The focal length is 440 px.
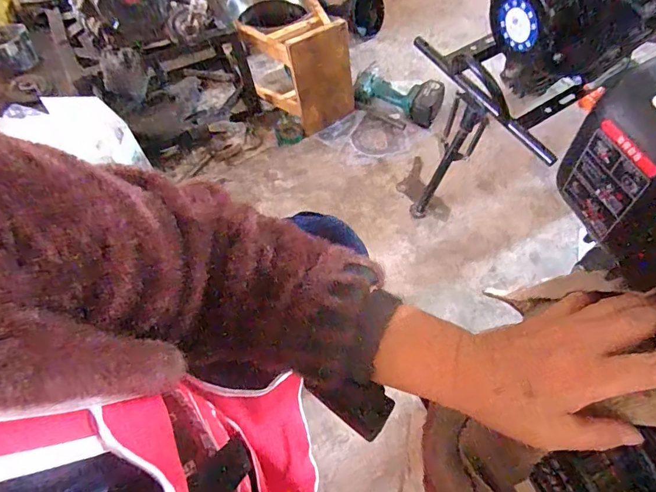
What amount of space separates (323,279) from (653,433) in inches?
10.52

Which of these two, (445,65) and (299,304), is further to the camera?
(445,65)

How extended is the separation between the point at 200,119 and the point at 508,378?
1148 mm

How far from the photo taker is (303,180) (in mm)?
1139

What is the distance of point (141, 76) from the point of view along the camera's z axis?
1074mm

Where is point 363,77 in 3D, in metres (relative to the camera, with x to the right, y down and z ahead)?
(0.104, -0.485, 1.254)

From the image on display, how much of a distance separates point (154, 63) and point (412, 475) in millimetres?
1025

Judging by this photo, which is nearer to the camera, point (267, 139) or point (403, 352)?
point (403, 352)

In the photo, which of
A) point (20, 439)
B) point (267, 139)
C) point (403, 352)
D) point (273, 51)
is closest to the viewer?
point (20, 439)

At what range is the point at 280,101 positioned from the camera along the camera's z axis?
1243 millimetres

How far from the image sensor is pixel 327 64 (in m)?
1.097

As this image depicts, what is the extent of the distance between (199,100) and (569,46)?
1002mm

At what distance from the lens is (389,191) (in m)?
1.080

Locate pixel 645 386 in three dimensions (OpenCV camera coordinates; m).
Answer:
(0.188, 0.083, 0.243)

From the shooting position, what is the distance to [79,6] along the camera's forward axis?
0.942 metres

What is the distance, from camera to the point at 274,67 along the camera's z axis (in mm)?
1369

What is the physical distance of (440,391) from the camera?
0.293 m

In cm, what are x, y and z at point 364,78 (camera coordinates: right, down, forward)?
(10.7, -48.0, 125.2)

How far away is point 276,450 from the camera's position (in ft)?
1.837

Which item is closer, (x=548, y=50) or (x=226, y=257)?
(x=226, y=257)

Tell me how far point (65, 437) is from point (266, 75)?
4.329 feet

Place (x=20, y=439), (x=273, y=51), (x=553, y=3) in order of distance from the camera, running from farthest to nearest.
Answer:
(x=273, y=51) → (x=553, y=3) → (x=20, y=439)

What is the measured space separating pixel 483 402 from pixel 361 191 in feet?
2.751
